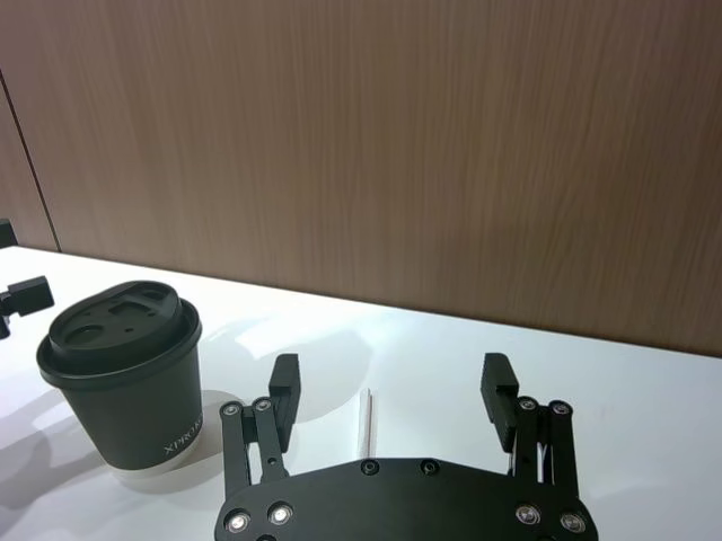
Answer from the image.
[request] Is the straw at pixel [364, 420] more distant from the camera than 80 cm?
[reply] No
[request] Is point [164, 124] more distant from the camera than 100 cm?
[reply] No
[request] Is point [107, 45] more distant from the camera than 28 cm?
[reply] Yes
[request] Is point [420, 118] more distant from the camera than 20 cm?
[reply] Yes
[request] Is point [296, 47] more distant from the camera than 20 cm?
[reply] Yes
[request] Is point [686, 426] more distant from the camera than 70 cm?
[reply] No
